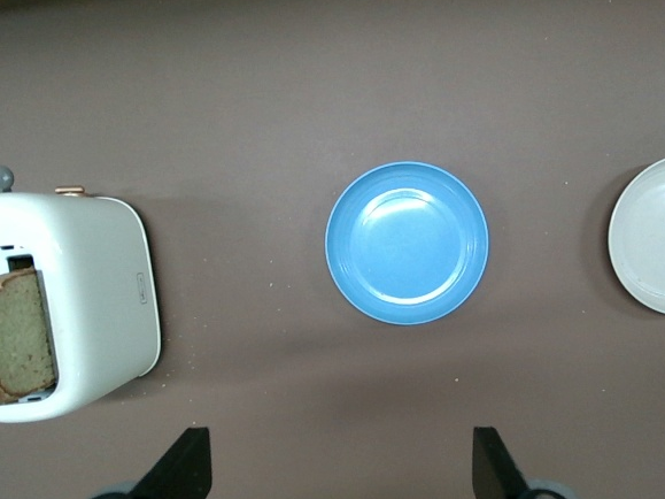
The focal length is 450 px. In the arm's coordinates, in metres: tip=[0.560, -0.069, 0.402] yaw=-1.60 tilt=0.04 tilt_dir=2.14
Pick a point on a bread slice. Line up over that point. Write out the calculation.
Bread slice: pixel (26, 361)
Spot straight below the gripper: (374, 282)
Gap right in the picture ~ -0.308 m
Gap up in the picture ~ -0.040 m
Picture right, in the arm's axes = (cos(yaw), sin(yaw)) = (cos(-1.60), sin(-1.60)) = (-0.029, -1.000)
Picture up, in the arm's axes = (-sin(yaw), cos(yaw)) = (1.000, -0.029)
Move = gap right * picture right + gap up * picture up = -0.308 * (-0.029, -1.000) + (-0.040) * (1.000, -0.029) = (-0.031, 0.309) m
Goal = tip + move = (0.560, -0.069) + (-0.031, 0.309) = (0.529, 0.240) m
Distance to move = sqrt((-0.031)**2 + 0.309**2) = 0.311 m
Lined up already (within 0.02 m)? 0.311 >= 0.02, so no
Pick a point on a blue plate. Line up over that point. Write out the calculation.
Blue plate: pixel (407, 243)
Spot straight below the gripper: (374, 282)
Gap right in the picture ~ 0.043 m
Gap up in the picture ~ 0.049 m
Picture right, in the arm's axes = (cos(yaw), sin(yaw)) = (cos(-1.60), sin(-1.60)) = (-0.029, -1.000)
Picture up, in the arm's axes = (-sin(yaw), cos(yaw)) = (1.000, -0.029)
Move = gap right * picture right + gap up * picture up = 0.043 * (-0.029, -1.000) + 0.049 * (1.000, -0.029) = (0.048, -0.044) m
Goal = tip + move = (0.560, -0.069) + (0.048, -0.044) = (0.608, -0.113) m
Distance to move = sqrt(0.048**2 + (-0.044)**2) = 0.065 m
Lined up already (within 0.02 m)? 0.065 >= 0.02, so no
